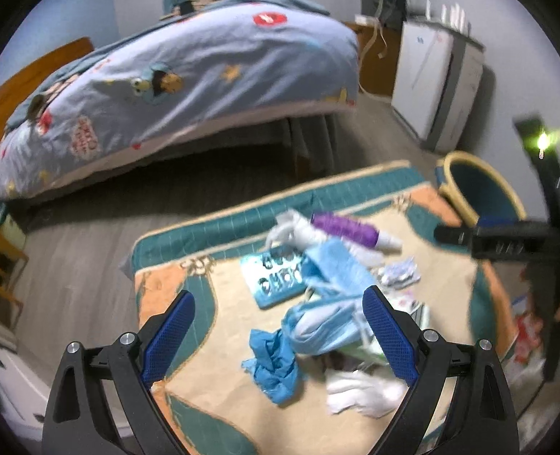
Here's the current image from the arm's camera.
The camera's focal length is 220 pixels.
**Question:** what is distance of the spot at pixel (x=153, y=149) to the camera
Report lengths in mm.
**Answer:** 499 millimeters

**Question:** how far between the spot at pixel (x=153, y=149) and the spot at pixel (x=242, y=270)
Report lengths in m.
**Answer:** 0.457 meters

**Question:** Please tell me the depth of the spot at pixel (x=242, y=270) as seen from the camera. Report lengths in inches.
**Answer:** 10.4 inches

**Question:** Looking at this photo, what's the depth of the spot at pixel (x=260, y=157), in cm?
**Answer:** 77.6 centimeters

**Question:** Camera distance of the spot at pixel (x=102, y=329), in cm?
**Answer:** 41.9 centimeters

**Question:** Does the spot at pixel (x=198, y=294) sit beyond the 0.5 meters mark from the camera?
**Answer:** no

